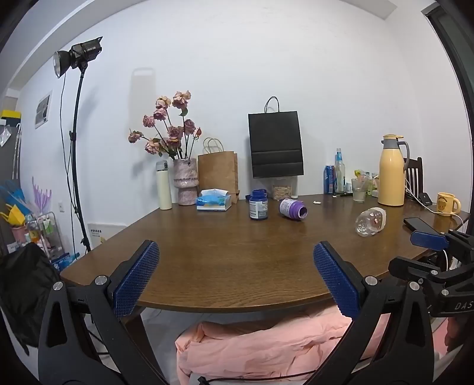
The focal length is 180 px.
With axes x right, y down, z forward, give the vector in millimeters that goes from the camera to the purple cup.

184, 63, 577

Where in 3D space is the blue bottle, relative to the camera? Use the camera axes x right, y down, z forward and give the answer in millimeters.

74, 49, 618

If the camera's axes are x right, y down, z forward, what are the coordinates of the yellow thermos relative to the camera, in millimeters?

687, -79, 585

